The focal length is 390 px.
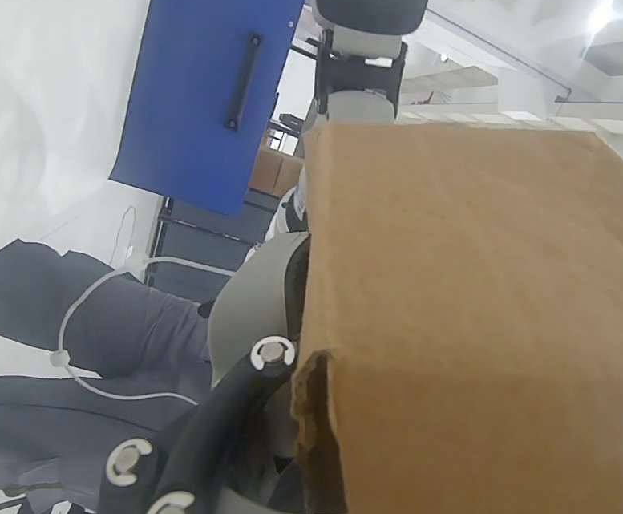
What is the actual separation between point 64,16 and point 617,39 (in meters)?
6.219

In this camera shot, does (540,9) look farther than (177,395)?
Yes

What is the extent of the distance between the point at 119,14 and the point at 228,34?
0.576ft

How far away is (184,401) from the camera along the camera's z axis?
72.2 centimetres

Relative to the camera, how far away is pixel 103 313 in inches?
29.84

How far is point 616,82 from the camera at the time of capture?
15.651 ft

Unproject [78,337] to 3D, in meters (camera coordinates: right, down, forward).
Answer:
(-0.452, 0.155, 0.739)

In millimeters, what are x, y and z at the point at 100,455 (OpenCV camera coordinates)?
(-359, 337, 633)

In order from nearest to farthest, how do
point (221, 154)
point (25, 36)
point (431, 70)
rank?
point (25, 36) < point (221, 154) < point (431, 70)

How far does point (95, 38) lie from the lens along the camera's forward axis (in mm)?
349

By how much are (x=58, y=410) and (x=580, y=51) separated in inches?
257.27

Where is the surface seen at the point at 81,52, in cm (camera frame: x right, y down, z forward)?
(-19.7, -17.5, 33.0)

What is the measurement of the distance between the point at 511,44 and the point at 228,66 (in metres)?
6.262

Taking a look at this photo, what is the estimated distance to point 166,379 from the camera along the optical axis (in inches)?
30.08

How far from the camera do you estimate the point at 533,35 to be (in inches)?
208.61

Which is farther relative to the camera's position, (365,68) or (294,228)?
(294,228)

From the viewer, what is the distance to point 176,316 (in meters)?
0.839

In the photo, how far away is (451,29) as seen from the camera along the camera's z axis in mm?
5259

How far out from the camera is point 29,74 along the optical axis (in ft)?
0.862

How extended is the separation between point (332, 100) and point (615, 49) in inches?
247.09

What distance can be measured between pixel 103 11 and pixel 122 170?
234 millimetres

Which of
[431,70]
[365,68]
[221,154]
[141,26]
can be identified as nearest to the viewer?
[365,68]

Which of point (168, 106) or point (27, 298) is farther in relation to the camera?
point (27, 298)
